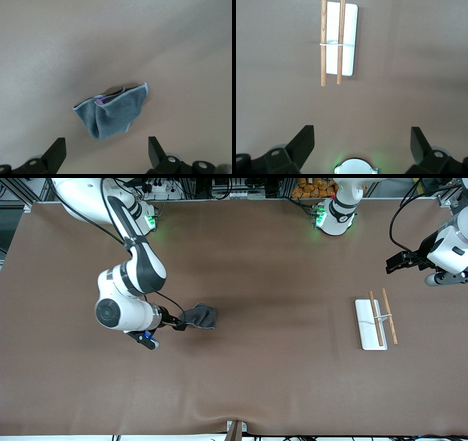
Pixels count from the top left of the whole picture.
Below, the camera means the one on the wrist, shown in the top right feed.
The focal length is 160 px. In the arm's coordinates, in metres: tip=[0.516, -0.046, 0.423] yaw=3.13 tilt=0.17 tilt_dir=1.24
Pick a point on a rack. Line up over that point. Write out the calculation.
Rack: pixel (347, 55)
Where the gripper would land: (376, 61)
Offset right in the image ≈ -0.097 m
Offset up in the image ≈ 0.026 m
Image right, in the arm's axes = (cos(yaw), sin(yaw)) = (cos(3.13), sin(3.13)) = (-1.000, 0.012)
Image up, in the arm's axes = (-sin(yaw), cos(yaw)) = (-0.012, -1.000)
Move = offset right * image right + offset up * image up = -0.097 * (-1.000, 0.012) + 0.026 * (-0.012, -1.000) = (0.097, -0.027) m
Target = tip + move = (0.516, -0.046) + (0.097, -0.027) = (0.613, -0.073) m
Length of the move = sqrt(0.097^2 + (-0.027)^2) = 0.101 m
Lined up before the move (within 0.02 m)? 0.101 >= 0.02, so no
